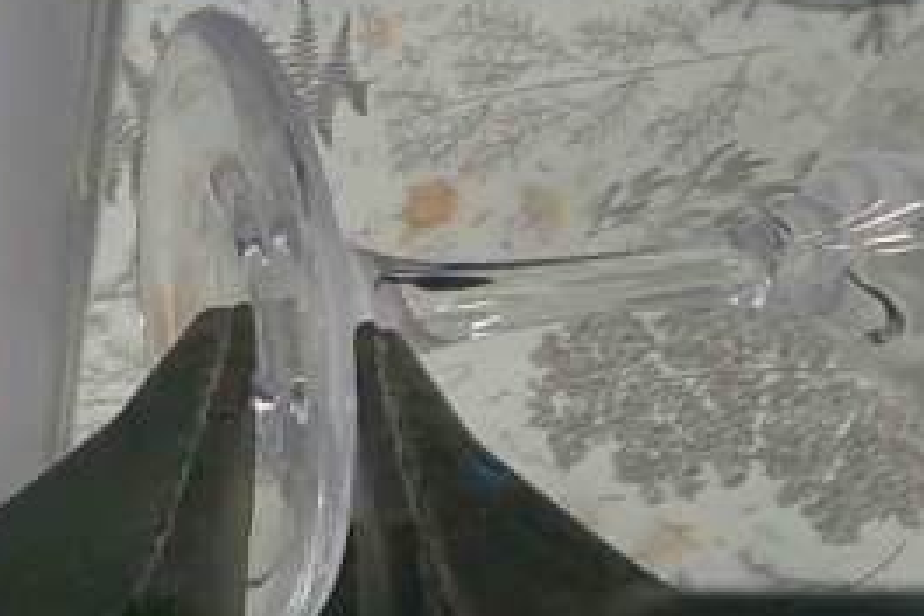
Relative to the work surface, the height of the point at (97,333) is 0.0 in.
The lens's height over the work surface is 19.1 in.
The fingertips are 13.8 in off the work surface.
